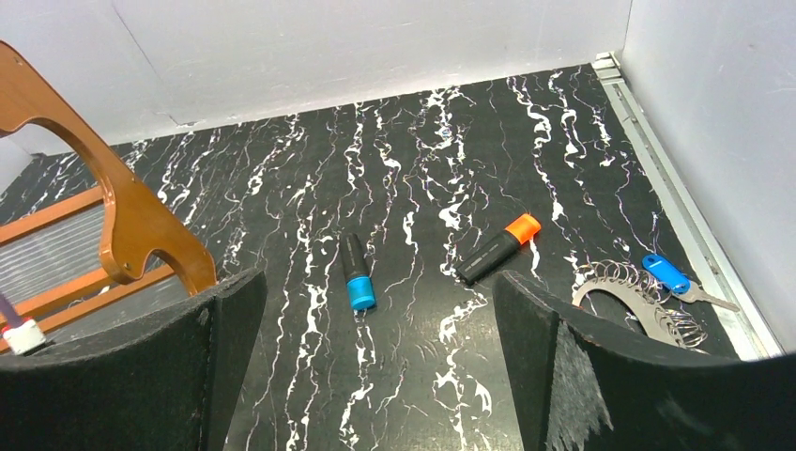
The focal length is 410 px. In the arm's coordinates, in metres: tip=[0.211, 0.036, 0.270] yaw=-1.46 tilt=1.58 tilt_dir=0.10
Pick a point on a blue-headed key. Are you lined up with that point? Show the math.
Blue-headed key: pixel (666, 273)
Going straight down, the gripper lands at: (459, 446)
Error right in the image ≈ 0.218 m
Error up in the image ≈ 0.135 m
Image right, in the arm's axes = (cos(yaw), sin(yaw)) = (cos(-1.46), sin(-1.46)) = (0.111, -0.994)
Image up, in the arm's axes = (-sin(yaw), cos(yaw)) = (0.994, 0.111)
Move = error right × image right + error up × image up = 0.218 × (0.111, -0.994) + 0.135 × (0.994, 0.111) = (0.158, -0.202) m
Target = tip + move = (0.211, 0.036) + (0.158, -0.202) = (0.369, -0.166) m
Distance to move = √(0.158² + (-0.202)²) = 0.256 m
Lined up (within 0.02 m)? 0.256 ≥ 0.02, so no
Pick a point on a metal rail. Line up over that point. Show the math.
Metal rail: pixel (676, 206)
Going straight down, the gripper lands at: (459, 446)
Error right in the image ≈ 0.265 m
Error up in the image ≈ 0.220 m
Image right, in the arm's axes = (cos(yaw), sin(yaw)) = (cos(-1.46), sin(-1.46)) = (0.111, -0.994)
Image up, in the arm's axes = (-sin(yaw), cos(yaw)) = (0.994, 0.111)
Move = error right × image right + error up × image up = 0.265 × (0.111, -0.994) + 0.220 × (0.994, 0.111) = (0.248, -0.239) m
Target = tip + move = (0.211, 0.036) + (0.248, -0.239) = (0.459, -0.203) m
Distance to move = √(0.248² + (-0.239)²) = 0.344 m
Lined up before moving (within 0.02 m)? 0.344 ≥ 0.02, so no
